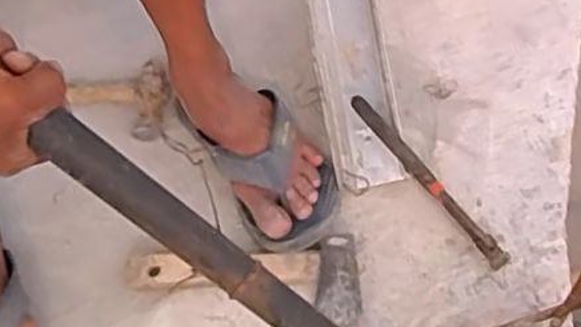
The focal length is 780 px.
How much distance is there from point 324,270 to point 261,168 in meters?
0.12

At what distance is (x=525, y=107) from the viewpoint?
859 millimetres

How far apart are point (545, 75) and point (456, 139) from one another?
0.434 ft

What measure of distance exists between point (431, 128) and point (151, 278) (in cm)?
33.7

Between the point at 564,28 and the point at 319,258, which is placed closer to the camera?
the point at 319,258

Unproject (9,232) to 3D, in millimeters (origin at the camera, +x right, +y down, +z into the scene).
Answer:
(-282, 70, 826)

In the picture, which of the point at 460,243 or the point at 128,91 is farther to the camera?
the point at 128,91

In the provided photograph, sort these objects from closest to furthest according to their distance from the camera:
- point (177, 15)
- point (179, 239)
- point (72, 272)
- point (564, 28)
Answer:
1. point (179, 239)
2. point (177, 15)
3. point (72, 272)
4. point (564, 28)

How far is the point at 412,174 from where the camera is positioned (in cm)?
78.3

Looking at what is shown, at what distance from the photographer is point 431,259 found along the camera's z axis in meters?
0.79

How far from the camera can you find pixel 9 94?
1.531 ft

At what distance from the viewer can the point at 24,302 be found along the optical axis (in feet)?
2.55

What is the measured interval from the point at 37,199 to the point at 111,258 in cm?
10.5

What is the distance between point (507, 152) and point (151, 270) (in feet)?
1.29

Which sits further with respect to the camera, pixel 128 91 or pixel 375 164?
pixel 128 91

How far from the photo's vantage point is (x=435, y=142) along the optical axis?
2.783ft

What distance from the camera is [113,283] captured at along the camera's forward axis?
0.81m

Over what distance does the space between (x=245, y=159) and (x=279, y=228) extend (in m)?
0.08

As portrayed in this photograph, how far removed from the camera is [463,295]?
76.3 cm

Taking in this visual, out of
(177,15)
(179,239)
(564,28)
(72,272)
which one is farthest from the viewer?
(564,28)

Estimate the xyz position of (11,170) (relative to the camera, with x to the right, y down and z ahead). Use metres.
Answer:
(-0.172, 0.004, 0.505)

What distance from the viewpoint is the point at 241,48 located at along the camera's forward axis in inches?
36.54

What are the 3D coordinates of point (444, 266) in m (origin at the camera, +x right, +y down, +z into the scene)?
(0.157, 0.104, 0.780)
